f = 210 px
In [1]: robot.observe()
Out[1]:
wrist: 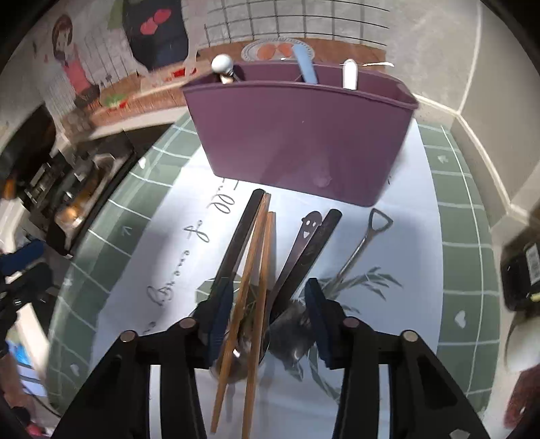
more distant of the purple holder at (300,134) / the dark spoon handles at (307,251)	The dark spoon handles
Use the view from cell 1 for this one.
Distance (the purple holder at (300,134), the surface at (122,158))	0.29 m
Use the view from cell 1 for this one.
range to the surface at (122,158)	0.26 m
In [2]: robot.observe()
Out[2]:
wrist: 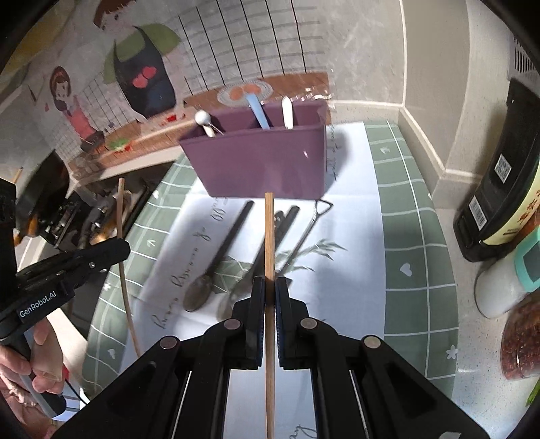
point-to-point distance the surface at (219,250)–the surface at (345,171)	0.21 m
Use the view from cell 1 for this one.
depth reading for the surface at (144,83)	0.32 m
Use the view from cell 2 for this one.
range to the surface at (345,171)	0.29 m
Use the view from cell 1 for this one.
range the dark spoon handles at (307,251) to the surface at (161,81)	0.45 m
